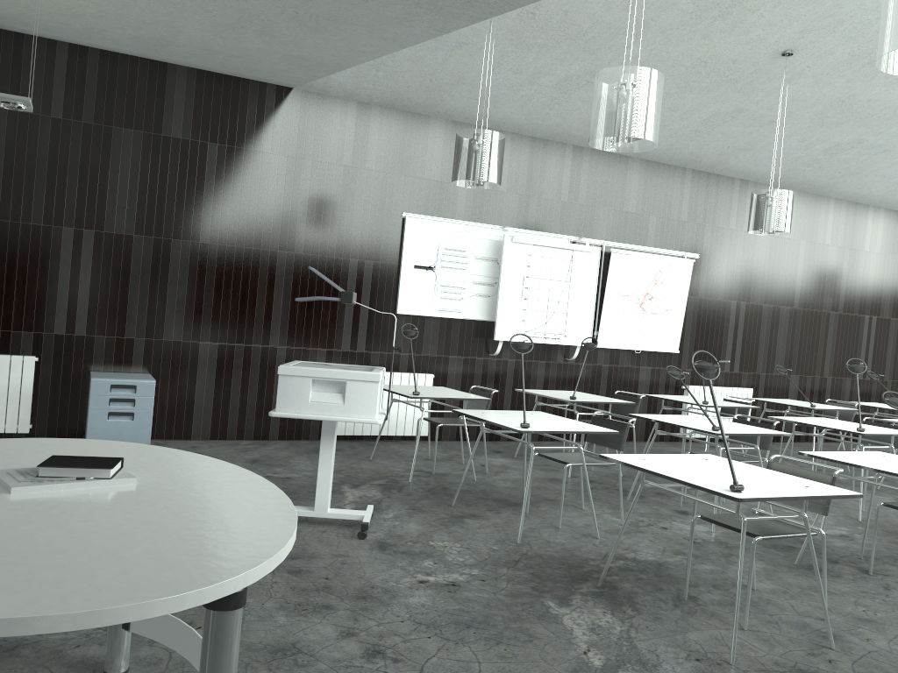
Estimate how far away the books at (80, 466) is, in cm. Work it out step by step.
Endpoints: (37, 466), (121, 468)
Actual span ≈ 22.4 cm
Apparent span = √((121 - 37)² + (468 - 466)²) = 84 px
Focal length ≈ 780 px
Depth = focal length × actual span / apparent span = 780 × 22.4 / 84 = 208.0 cm
